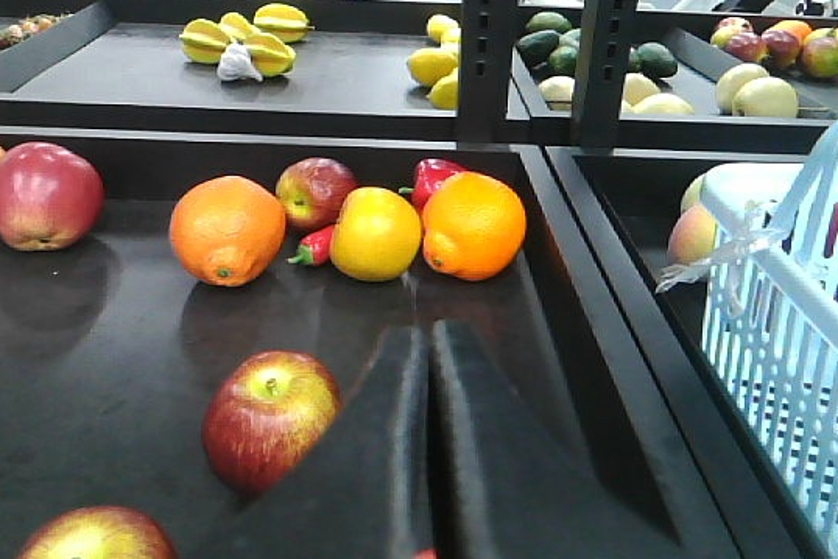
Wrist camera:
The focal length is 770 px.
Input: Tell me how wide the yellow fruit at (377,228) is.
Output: around 0.074 meters
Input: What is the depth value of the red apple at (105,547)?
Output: around 0.321 meters
